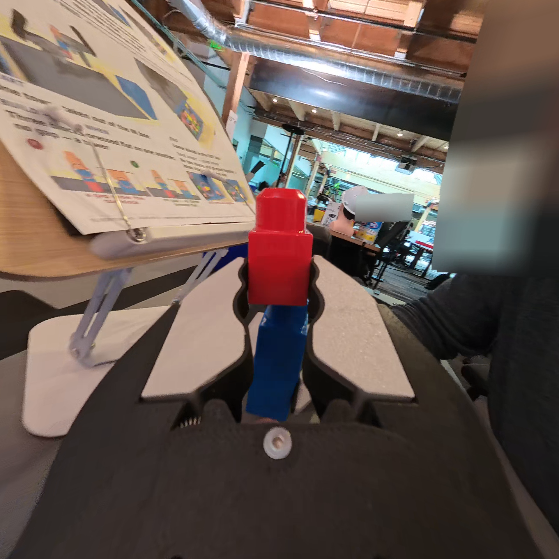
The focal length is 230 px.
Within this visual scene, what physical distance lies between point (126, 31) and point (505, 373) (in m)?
0.625

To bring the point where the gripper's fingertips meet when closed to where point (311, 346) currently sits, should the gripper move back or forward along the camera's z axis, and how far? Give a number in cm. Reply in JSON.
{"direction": "back", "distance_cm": 6.7}

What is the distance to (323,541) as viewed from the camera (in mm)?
38

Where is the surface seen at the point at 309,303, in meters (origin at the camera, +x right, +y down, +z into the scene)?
(0.014, 0.011, 0.106)

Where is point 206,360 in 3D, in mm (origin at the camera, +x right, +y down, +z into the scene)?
(-22, 24, 71)

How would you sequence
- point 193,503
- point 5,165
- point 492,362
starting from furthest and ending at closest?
point 492,362 → point 5,165 → point 193,503

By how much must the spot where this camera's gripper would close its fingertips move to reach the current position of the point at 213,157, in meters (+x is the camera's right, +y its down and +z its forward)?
(-0.087, -0.151, 0.167)

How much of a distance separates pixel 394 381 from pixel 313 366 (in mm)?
23

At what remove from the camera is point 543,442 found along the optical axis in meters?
0.268

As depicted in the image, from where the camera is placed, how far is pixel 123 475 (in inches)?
1.75

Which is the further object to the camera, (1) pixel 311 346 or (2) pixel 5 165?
(2) pixel 5 165

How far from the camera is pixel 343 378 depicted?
0.066m

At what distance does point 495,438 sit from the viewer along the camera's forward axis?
0.344 metres

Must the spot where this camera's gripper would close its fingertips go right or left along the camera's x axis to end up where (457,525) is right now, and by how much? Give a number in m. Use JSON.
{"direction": "right", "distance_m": 0.030}

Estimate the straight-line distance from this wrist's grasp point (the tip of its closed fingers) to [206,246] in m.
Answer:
0.125

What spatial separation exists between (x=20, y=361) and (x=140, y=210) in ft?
0.716

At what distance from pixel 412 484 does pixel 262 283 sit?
91 mm

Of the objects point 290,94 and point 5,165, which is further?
point 290,94

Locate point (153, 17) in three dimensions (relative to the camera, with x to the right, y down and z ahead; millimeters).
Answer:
(-1952, -4065, 3636)

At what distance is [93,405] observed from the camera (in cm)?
5.9

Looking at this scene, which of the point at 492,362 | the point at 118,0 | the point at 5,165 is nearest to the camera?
the point at 5,165

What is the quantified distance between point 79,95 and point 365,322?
9.62 inches

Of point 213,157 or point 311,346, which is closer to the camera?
point 311,346

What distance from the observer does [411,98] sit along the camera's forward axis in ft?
11.462

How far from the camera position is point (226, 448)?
0.048 m

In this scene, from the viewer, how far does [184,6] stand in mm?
2969

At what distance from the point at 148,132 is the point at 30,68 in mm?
79
